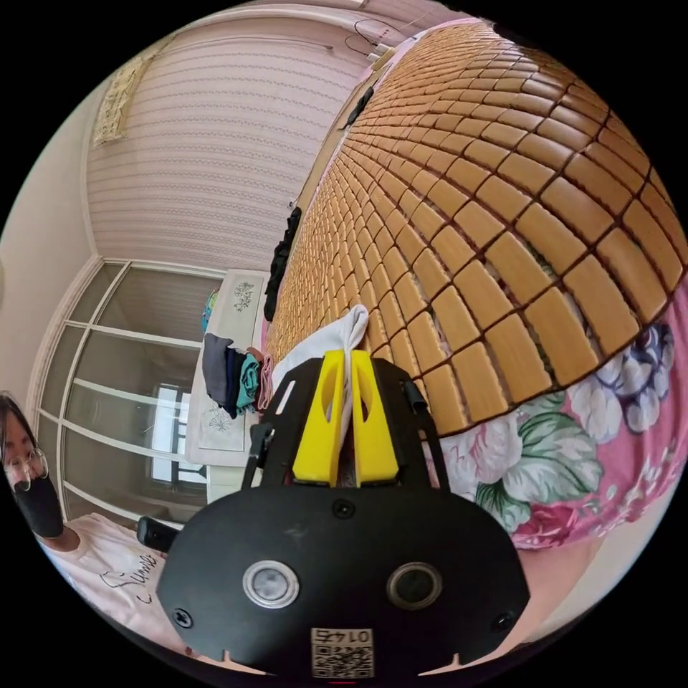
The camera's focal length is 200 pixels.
Question: Estimate how far from the lens pixel (269, 237) is. Use centimeters.
Answer: 172.9

Question: From where the camera sits, does pixel (314, 241) lie nearer than pixel (316, 451)?
Answer: No.

Question: What's the range from the camera to pixel (458, 222) in centimeters?
Answer: 10.7

Question: How far away does pixel (354, 279) sit from the point where this was shot in centimeters?
Answer: 24.7

Question: Estimate how far pixel (316, 451) lies from pixel (269, 237) in the physical scene. Use centimeters.
Answer: 214.0

Question: How far is pixel (300, 438) from me, looking through this camera in centimeters?
Answer: 6.9

Question: Give me the range from the camera to pixel (200, 347). Use centimeters.
Answer: 153.0

Question: Distance, pixel (354, 279) to pixel (200, 347) in centimeters?
Answer: 179.7

